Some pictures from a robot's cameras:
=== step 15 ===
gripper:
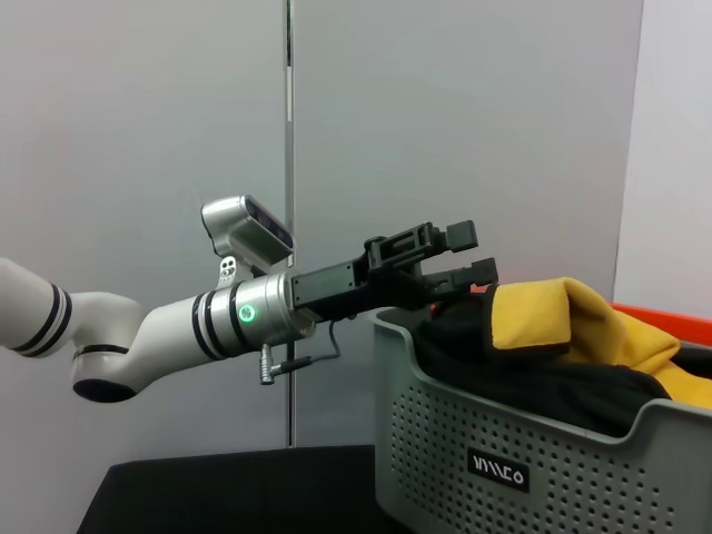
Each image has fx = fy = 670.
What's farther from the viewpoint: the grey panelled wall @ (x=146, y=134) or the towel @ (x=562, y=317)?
the grey panelled wall
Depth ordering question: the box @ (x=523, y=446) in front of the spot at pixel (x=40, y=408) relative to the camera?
yes
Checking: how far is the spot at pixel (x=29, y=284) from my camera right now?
about 46.2cm
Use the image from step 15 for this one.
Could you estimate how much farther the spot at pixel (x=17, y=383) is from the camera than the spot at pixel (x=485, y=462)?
about 18.1cm
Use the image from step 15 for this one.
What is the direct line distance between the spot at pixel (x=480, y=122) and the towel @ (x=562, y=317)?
about 32.3cm
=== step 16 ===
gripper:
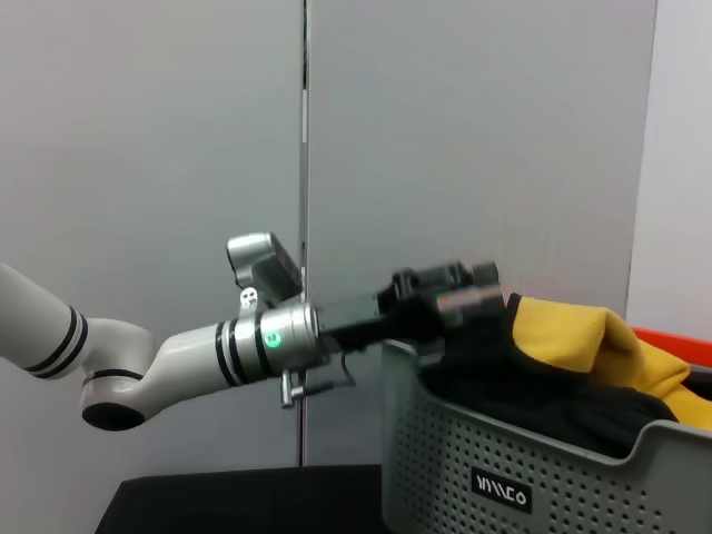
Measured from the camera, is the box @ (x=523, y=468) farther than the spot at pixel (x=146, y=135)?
no
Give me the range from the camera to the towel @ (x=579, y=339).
about 51.6cm
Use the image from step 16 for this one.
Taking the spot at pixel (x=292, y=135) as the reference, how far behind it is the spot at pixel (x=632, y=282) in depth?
about 14.1cm
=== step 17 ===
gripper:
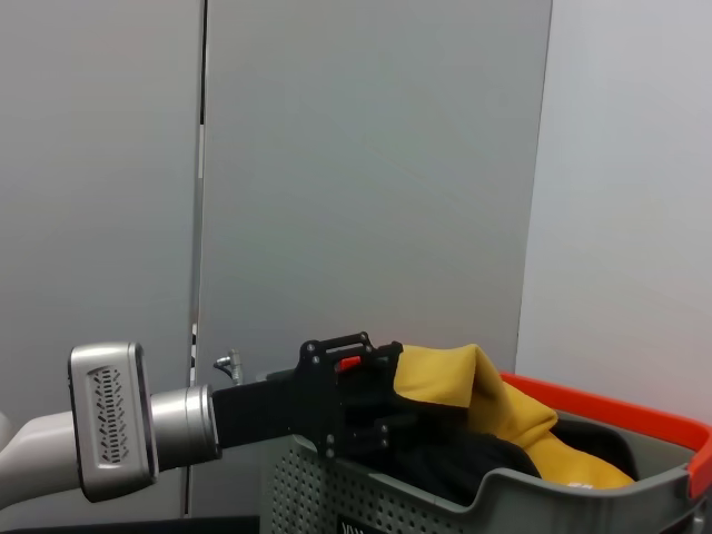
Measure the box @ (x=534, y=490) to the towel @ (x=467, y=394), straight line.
about 12.2cm
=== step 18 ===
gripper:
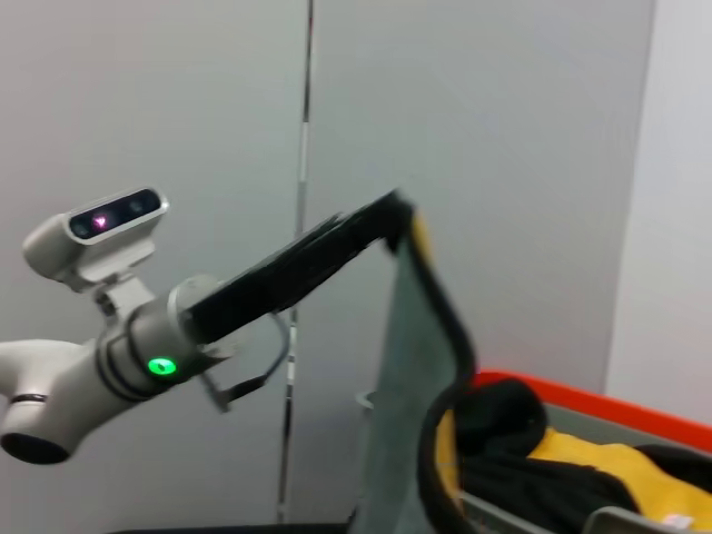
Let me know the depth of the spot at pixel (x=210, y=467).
about 76.2cm
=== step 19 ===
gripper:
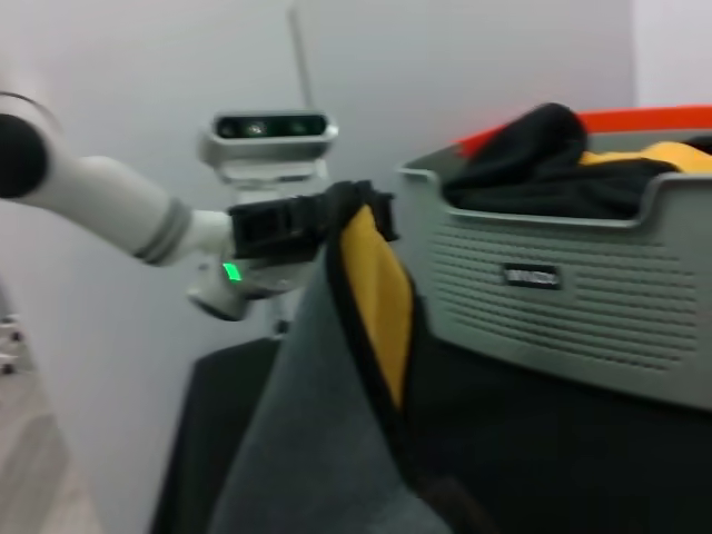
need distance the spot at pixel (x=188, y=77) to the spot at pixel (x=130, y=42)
about 6.3cm
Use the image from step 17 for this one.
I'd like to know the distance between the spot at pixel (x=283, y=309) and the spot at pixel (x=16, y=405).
about 28.3cm
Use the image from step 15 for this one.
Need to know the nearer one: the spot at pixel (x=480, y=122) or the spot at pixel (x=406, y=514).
the spot at pixel (x=406, y=514)
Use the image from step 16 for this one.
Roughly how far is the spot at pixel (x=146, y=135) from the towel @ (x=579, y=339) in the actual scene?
about 46.0cm
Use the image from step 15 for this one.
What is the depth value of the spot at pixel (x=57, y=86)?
about 65.2cm
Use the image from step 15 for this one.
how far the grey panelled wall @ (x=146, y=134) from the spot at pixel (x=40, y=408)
about 30.8cm
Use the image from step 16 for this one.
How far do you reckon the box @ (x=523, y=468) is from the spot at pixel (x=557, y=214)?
about 40.6cm
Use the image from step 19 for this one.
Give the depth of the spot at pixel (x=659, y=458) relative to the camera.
about 49.4cm
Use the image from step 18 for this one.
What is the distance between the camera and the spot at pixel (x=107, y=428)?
about 73.0cm
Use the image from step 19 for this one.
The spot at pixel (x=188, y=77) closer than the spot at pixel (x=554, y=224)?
no
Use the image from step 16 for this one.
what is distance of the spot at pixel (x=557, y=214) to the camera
about 81.8cm
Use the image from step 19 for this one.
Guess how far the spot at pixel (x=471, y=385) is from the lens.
about 63.4cm
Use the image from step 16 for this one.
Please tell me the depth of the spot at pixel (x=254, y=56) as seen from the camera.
about 69.3cm
